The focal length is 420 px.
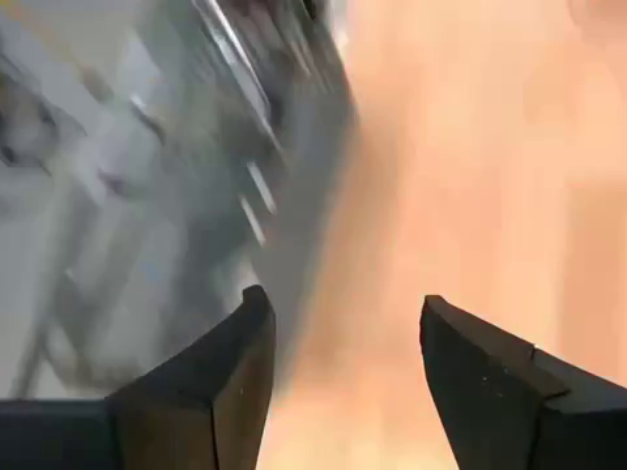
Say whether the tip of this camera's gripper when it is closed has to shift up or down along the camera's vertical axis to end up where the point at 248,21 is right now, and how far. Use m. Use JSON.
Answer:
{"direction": "up", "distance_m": 0.171}

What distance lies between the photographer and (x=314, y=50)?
32.0cm

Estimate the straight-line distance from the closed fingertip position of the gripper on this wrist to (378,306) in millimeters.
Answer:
277

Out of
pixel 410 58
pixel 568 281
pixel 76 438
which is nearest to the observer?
pixel 76 438

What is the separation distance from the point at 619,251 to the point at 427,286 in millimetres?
153

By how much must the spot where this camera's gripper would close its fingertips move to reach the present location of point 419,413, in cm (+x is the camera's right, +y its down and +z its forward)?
(7.7, 12.7, 23.6)

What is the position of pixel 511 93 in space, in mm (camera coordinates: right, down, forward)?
(185, -132, 393)

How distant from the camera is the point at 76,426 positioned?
35mm

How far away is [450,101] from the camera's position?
1.342 feet

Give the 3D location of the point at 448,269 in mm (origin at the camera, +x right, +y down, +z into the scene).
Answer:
(118, 30, 369)

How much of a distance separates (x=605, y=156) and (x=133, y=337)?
0.398m

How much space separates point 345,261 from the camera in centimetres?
39.9

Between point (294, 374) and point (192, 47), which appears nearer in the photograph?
point (192, 47)

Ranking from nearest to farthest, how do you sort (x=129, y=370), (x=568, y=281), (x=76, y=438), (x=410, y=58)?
(x=76, y=438) → (x=129, y=370) → (x=568, y=281) → (x=410, y=58)

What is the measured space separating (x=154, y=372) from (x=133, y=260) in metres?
0.240

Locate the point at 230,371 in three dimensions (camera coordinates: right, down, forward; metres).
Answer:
(-0.013, 0.021, 0.066)

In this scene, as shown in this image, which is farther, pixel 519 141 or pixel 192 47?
pixel 519 141

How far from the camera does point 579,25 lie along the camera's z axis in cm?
39.0

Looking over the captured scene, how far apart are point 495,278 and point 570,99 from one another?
177 mm

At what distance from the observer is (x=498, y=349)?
77mm

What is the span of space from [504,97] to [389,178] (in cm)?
13.0

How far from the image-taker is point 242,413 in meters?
0.071

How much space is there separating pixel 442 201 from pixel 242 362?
346mm

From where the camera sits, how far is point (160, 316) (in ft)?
0.962

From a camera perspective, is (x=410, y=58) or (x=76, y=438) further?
(x=410, y=58)

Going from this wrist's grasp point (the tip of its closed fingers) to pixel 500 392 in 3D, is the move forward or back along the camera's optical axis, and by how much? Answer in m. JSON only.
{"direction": "back", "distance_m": 0.036}

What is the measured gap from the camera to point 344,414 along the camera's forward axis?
0.363m
